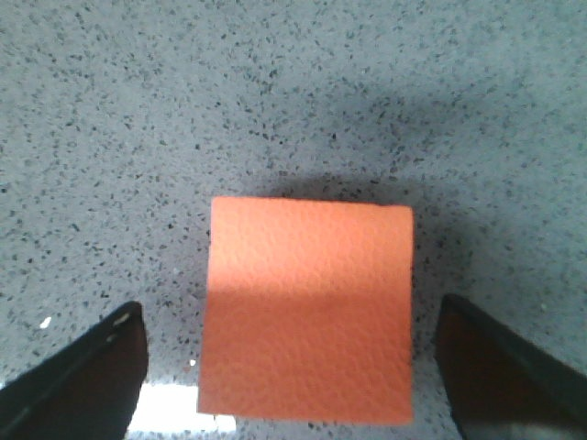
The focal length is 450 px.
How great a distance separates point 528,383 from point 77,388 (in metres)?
0.079

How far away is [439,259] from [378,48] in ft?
0.326

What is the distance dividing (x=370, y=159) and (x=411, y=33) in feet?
0.209

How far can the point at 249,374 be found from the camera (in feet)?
0.406

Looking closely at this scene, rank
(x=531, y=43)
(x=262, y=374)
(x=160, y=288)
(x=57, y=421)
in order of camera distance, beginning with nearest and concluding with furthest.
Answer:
(x=57, y=421)
(x=262, y=374)
(x=160, y=288)
(x=531, y=43)

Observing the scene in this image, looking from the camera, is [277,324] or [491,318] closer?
[491,318]

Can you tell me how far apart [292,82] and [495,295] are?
0.419 feet

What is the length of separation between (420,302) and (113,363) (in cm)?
13.3

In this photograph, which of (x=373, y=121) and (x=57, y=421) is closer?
(x=57, y=421)

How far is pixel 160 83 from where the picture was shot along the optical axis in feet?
0.653

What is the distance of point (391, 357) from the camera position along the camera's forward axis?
127 mm

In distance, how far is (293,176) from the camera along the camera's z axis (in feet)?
0.642

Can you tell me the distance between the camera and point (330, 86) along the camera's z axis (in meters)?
0.204

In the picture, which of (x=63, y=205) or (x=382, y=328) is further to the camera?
(x=63, y=205)

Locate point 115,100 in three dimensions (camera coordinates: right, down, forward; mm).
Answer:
(-76, -47, 197)

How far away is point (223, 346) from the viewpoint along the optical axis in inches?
4.91

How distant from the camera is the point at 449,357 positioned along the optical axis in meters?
0.110

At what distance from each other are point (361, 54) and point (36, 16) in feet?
0.477

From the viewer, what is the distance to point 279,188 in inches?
7.66

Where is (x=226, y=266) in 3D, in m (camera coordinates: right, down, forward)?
(-0.018, 0.016, 0.128)

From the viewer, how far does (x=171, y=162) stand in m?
0.194

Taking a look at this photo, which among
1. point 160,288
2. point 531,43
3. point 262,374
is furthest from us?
point 531,43

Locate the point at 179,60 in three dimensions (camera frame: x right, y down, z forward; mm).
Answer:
(-49, -66, 201)
